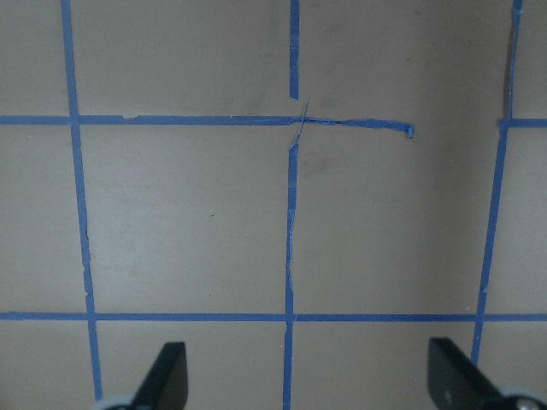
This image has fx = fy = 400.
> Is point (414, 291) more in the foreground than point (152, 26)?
no
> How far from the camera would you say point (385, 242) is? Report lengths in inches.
18.7
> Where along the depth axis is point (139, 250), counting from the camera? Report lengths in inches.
18.7
